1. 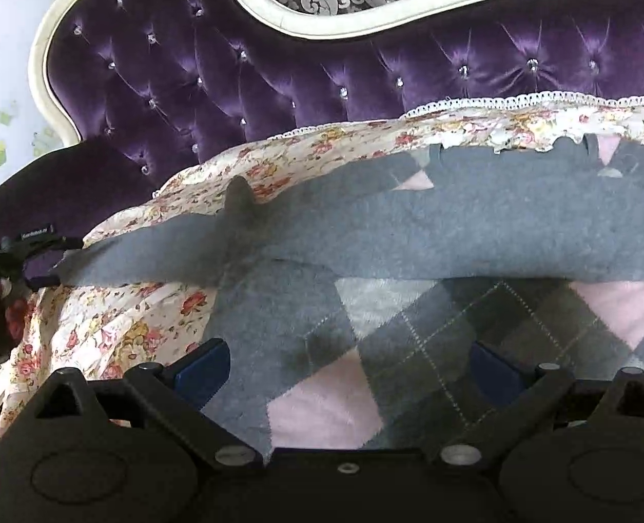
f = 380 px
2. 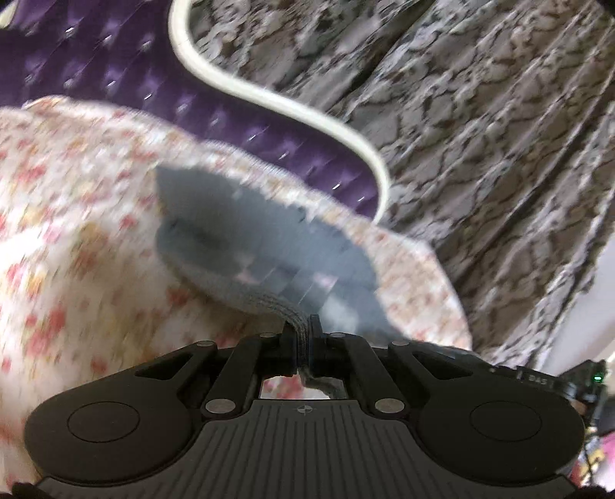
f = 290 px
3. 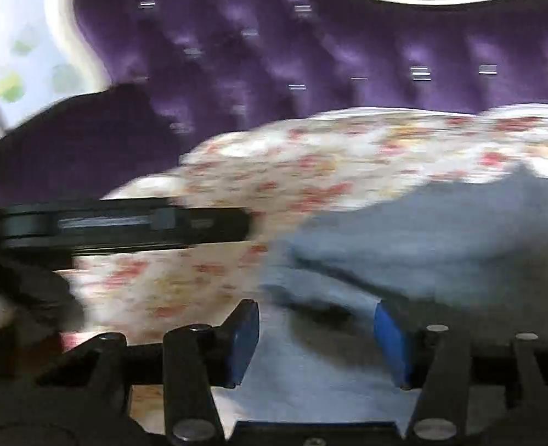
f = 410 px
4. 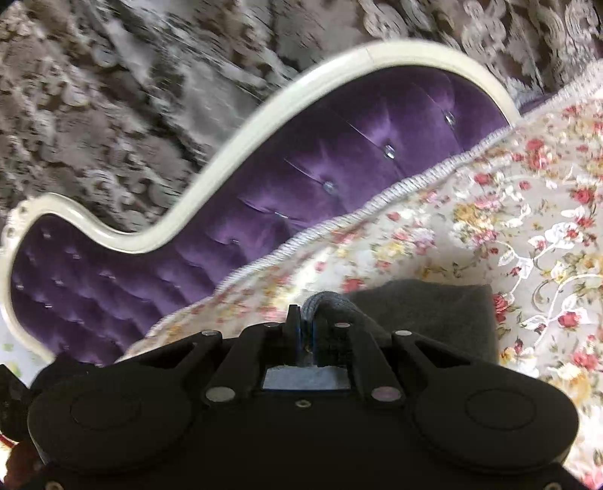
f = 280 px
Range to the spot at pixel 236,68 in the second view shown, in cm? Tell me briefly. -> Close to 59.3 cm.
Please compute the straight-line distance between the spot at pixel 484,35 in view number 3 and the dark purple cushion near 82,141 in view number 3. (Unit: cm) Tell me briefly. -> I'd say 56.4 cm.
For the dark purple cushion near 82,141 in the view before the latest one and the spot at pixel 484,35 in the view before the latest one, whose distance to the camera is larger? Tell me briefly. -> the dark purple cushion near 82,141 in the view before the latest one
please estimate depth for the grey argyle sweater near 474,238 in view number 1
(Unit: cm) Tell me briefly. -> 22.8 cm from the camera.
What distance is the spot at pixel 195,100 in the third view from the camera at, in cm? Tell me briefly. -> About 61.9 cm.
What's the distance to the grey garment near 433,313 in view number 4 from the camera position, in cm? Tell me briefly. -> Close to 16.4 cm.
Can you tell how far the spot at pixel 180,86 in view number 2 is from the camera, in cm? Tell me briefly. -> It's 51.5 cm away.
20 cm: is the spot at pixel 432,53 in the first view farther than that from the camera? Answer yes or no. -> Yes
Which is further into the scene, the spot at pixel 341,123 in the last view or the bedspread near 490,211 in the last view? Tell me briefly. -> I'd go with the spot at pixel 341,123 in the last view.
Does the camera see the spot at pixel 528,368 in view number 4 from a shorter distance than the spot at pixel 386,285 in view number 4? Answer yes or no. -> Yes
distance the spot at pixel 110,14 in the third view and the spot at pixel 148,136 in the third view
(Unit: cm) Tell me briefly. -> About 21.8 cm, straight-line.
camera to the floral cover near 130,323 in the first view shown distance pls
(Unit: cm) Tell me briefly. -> Looks like 30.0 cm.
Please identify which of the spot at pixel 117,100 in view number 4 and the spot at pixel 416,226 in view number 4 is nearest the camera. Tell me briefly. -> The spot at pixel 416,226 in view number 4, by the look of it.
